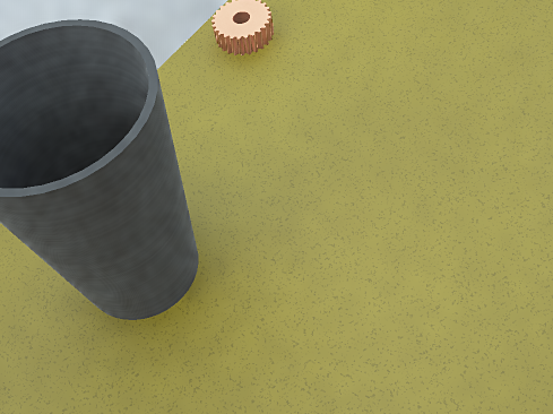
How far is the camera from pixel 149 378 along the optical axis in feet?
0.898

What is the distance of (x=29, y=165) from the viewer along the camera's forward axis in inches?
10.25

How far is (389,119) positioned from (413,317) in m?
0.103

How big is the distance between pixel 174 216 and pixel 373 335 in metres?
0.092

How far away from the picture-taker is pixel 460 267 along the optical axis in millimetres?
284

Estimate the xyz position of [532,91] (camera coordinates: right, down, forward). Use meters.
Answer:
(0.122, -0.055, 0.331)

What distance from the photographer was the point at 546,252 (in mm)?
283

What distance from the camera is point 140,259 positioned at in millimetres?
246

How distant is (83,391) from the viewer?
0.899 ft

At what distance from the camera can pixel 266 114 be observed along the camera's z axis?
344mm

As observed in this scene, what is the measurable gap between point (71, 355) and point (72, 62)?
12.0cm

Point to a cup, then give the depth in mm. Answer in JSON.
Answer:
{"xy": [59, 129], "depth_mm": 264}

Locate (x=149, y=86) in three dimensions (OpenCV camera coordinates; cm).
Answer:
(-3.9, -3.7, 21.2)

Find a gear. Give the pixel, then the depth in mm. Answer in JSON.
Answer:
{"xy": [243, 26], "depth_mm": 364}

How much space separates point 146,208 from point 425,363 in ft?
0.400

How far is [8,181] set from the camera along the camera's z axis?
0.816 feet
